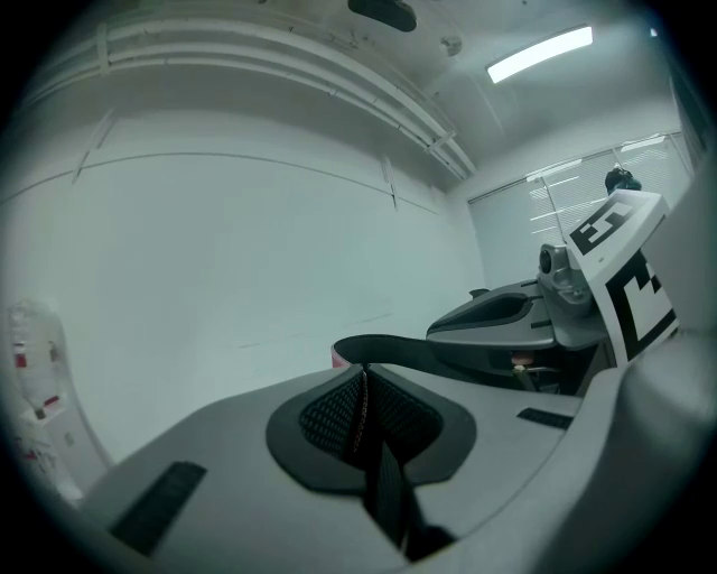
Prompt: Depth ordering question: the point at (421, 320) in front of the point at (439, 274) relative to the camera? Yes or no?
Response: Yes

Prompt: Measure the straight-line distance from the point at (439, 274) to the point at (325, 227). [millimetres]
Response: 1340 mm

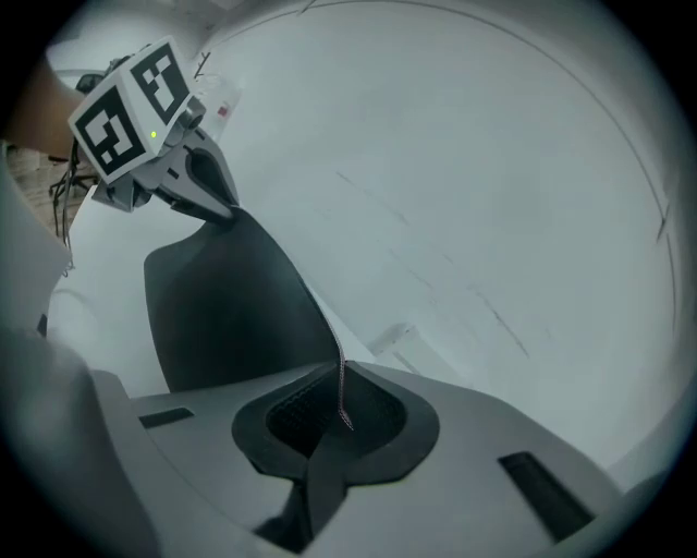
Prompt: Depth ordering question: the point at (484, 308) in front of the point at (469, 159) relative to the camera? Yes or no?
Response: No

Prompt: Measure the straight-line distance from the point at (489, 209) to the point at (486, 273). [millimetres]
Response: 186 mm

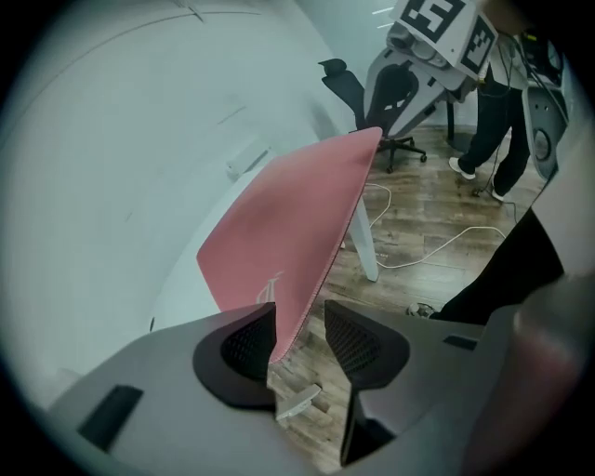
Prompt: Depth ordering question: the point at (229, 255) in front of the point at (312, 289) relative to the camera? Yes or no?
Response: No

Prompt: Measure the straight-line distance from the point at (311, 186) to the point at (229, 255). [millimetres]
Response: 196 mm

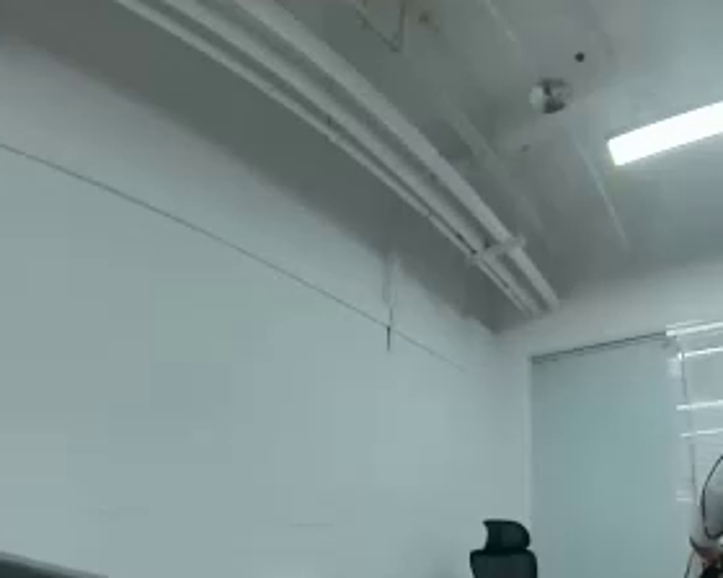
Prompt: Depth ordering question: the point at (538, 218) in front of the point at (670, 125) relative to the camera? Yes or no?
Response: No

Prompt: Measure the straight-line distance from the point at (83, 148) to the point at (176, 437). [millimetres]
Response: 1028 mm

